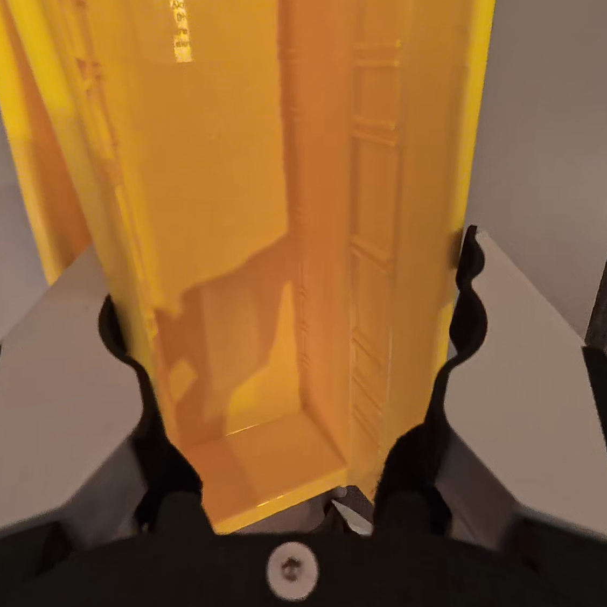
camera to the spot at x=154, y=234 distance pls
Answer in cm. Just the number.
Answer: 20.6
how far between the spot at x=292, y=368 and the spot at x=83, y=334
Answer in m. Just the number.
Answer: 0.194
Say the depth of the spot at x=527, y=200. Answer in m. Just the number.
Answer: 0.381
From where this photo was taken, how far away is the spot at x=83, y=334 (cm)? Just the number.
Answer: 8.8
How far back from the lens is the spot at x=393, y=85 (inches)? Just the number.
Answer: 5.8
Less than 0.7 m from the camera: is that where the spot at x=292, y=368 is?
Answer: yep
